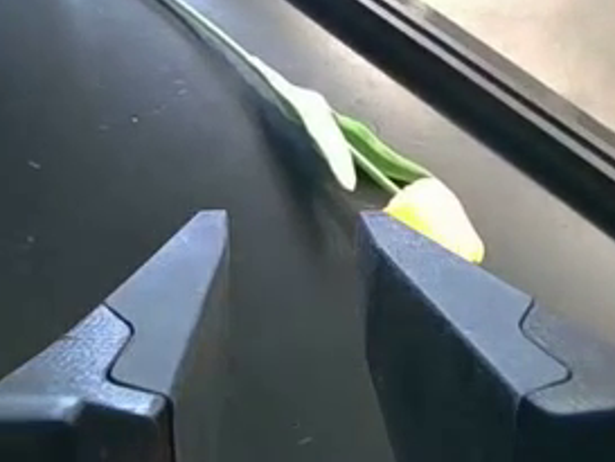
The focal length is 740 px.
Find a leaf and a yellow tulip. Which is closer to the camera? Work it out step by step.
Leaf: at (390, 163), depth ≈ 35.0 cm
Yellow tulip: at (426, 206), depth ≈ 31.3 cm
Compare the depths: 31.3 < 35.0
Closer to the camera: yellow tulip
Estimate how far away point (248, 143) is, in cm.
36.5
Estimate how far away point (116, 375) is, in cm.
6.1
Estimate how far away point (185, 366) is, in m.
0.065
